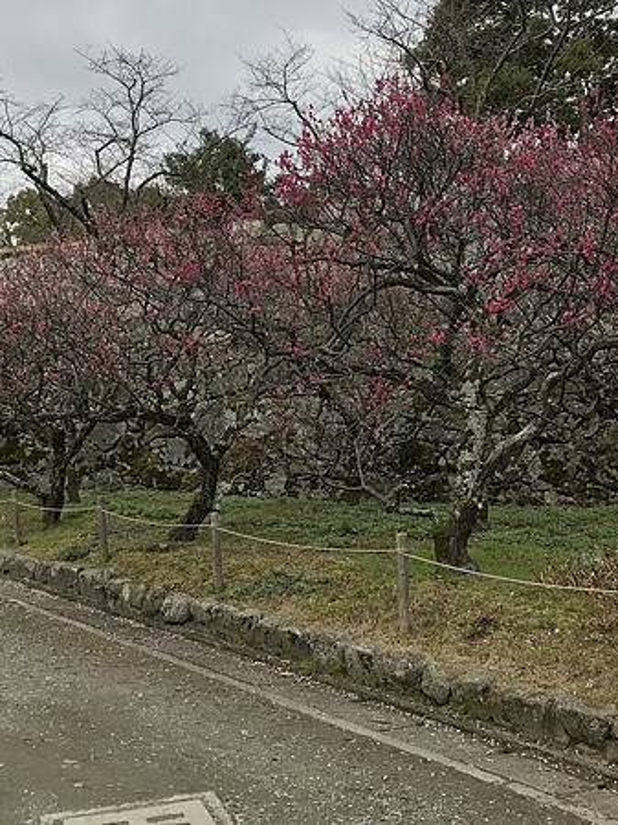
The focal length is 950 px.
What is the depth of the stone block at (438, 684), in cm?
618.9
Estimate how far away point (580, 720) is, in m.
5.31
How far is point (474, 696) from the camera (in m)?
5.96
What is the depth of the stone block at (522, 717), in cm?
561.7
